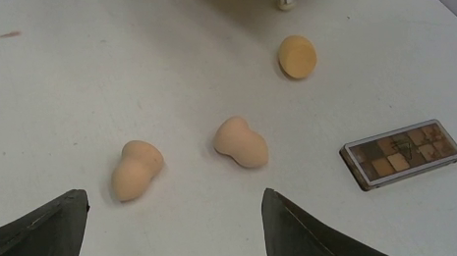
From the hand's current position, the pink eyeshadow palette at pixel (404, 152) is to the right.
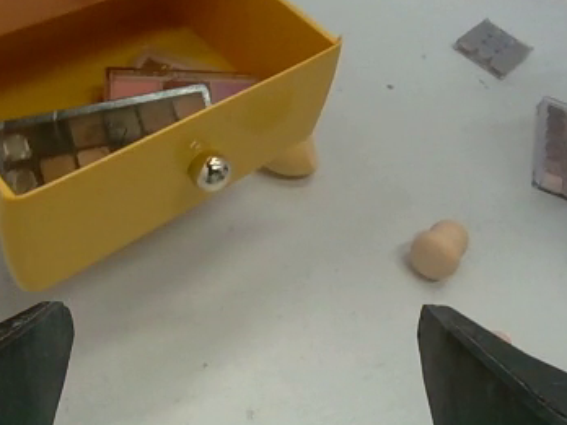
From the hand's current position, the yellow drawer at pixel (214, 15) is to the left.
